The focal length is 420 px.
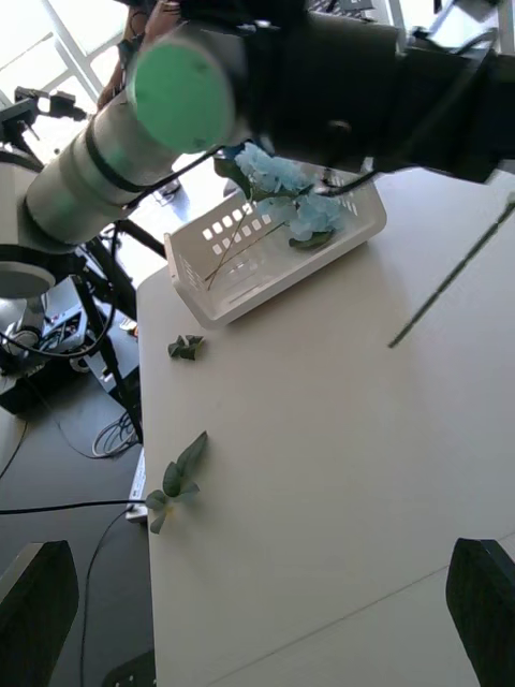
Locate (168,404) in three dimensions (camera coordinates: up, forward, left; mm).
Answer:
(-97, 694, 136)

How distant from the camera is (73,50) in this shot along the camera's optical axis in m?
3.51

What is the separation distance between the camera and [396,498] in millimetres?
422

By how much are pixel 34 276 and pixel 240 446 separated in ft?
1.06

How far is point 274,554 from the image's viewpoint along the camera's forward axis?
44.3 cm

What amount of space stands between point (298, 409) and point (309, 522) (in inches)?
5.95

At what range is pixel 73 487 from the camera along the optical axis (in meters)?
1.83

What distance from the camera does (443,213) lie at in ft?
2.26

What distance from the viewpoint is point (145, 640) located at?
4.003 feet

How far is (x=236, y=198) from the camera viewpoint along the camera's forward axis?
877mm

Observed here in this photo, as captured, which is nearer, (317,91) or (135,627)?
(317,91)

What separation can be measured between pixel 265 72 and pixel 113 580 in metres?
1.58

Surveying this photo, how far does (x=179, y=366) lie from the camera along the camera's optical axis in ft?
2.46

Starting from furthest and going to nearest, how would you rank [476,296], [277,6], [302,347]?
[302,347]
[476,296]
[277,6]

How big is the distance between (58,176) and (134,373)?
159.2 cm

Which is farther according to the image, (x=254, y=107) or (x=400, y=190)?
(x=400, y=190)

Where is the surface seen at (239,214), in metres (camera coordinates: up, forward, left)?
(0.278, 0.894, 0.026)

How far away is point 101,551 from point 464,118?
1.69m

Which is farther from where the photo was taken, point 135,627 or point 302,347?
point 135,627

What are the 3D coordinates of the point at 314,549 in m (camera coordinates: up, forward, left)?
(-0.208, 0.427, -0.064)

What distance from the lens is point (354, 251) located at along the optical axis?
28.88 inches

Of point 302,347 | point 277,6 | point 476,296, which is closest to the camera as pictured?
point 277,6

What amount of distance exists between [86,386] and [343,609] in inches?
86.65
